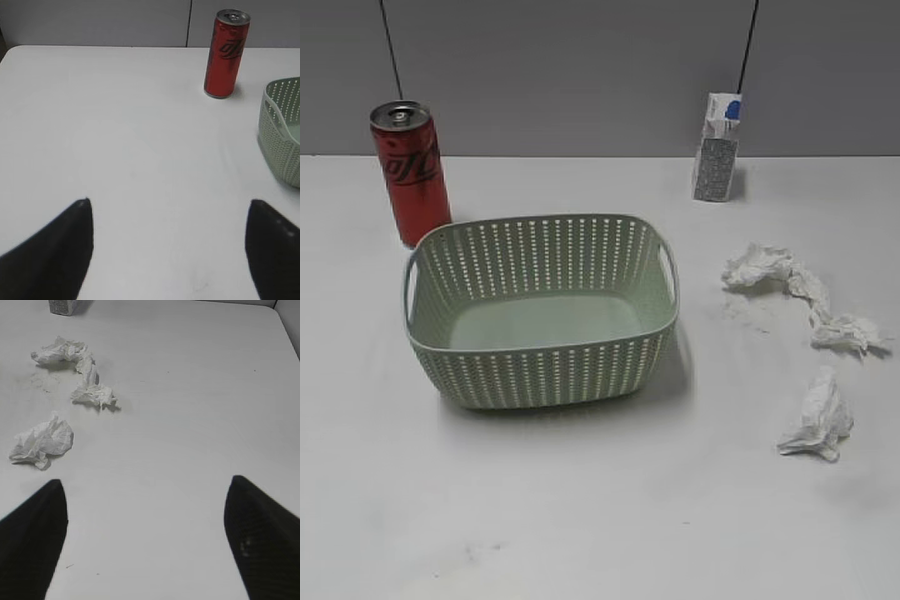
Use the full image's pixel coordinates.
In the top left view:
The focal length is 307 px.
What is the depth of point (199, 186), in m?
0.41
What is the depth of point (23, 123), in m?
0.51
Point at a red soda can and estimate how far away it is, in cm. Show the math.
Pixel: (226, 54)
Edge pixels: (209, 51), (241, 56)
Apparent size = √((241 - 209)² + (56 - 51)²) = 32 px
Actual size ≈ 5.3 cm
Distance from the camera = focal length × actual size / apparent size = 307 × 5.3 / 32 = 50.8 cm
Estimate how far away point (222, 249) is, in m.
0.36
